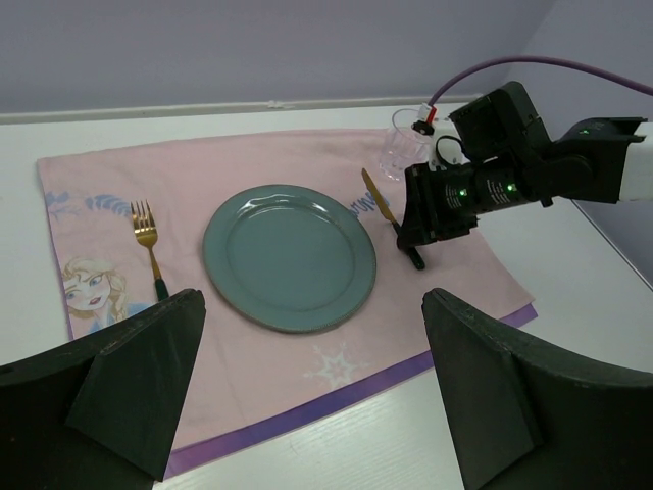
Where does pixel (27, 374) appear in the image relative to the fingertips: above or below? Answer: In the image, pixel (27, 374) is below the fingertips.
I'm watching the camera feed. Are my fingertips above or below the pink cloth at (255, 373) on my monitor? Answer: The fingertips appear above the pink cloth at (255, 373) in the image.
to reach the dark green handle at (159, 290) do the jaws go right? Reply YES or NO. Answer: NO
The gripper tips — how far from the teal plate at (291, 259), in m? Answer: It measures 0.361 m.
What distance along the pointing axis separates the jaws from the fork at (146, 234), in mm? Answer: About 238 mm along the axis.
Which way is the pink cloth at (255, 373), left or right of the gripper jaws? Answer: Left for the pink cloth at (255, 373).
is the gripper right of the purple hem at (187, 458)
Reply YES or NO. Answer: YES
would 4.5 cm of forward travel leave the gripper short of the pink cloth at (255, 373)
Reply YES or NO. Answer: YES
